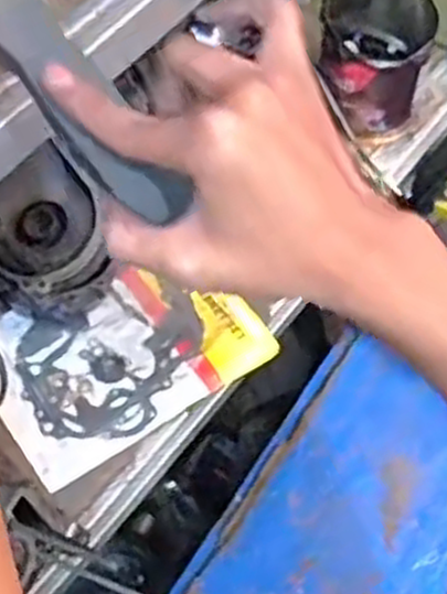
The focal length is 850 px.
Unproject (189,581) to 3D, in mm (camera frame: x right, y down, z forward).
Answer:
(-39, 316, 926)

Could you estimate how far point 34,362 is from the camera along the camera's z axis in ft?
3.347

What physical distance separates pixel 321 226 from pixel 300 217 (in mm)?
10

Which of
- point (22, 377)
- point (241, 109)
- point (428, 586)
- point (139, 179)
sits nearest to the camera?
point (241, 109)

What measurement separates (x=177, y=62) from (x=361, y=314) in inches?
5.25

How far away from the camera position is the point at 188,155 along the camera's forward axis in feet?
1.122

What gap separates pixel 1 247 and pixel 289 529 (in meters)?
0.445

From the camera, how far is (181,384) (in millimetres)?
994

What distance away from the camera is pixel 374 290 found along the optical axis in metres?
0.358

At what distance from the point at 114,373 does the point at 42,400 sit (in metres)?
0.087

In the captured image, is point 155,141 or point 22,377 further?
point 22,377

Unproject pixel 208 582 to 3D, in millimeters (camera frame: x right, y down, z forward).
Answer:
(-17, 309, 899)

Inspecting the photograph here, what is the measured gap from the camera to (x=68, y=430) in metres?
0.968

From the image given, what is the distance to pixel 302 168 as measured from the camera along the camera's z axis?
13.84 inches

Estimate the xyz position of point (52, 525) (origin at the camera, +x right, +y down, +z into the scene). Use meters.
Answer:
(-0.153, 0.204, 0.756)

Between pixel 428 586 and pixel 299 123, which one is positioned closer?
pixel 299 123

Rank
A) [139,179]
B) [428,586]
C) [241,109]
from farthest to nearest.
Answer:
[428,586] → [139,179] → [241,109]

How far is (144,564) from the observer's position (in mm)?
1239

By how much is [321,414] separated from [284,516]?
13.5 centimetres

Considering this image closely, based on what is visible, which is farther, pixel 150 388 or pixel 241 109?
pixel 150 388

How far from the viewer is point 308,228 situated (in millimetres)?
351

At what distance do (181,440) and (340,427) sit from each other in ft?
0.617

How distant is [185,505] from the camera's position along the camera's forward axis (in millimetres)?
1256
